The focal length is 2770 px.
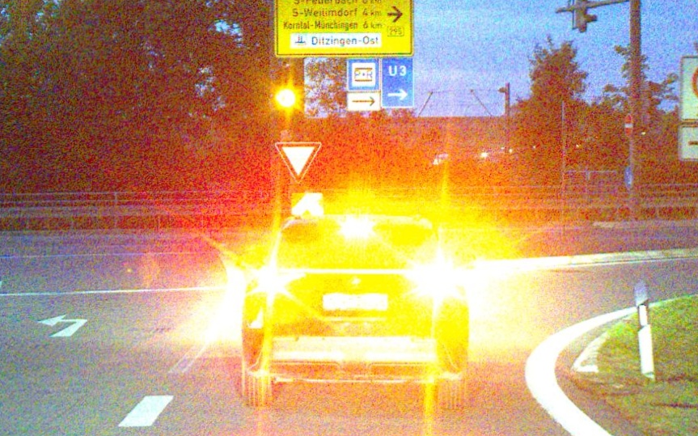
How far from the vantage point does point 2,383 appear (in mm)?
26367

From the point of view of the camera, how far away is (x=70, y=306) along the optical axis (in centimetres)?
4071

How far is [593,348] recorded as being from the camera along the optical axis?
3180 centimetres

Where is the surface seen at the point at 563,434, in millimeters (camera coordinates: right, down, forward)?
(1629, 1634, 21031)

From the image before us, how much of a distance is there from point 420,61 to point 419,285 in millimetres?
28609

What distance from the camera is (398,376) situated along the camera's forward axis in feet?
71.0

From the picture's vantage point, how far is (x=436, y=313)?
70.5 ft

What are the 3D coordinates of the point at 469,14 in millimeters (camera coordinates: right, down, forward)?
(2172, -3640, 50036)

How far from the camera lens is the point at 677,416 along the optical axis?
2315cm

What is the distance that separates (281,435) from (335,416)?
1.77m

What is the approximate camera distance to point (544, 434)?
68.9 feet

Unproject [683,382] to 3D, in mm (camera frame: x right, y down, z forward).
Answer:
(3233, 1580, 26889)

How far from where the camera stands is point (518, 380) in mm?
26914

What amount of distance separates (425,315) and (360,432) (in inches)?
46.4

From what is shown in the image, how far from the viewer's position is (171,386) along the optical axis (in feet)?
83.6
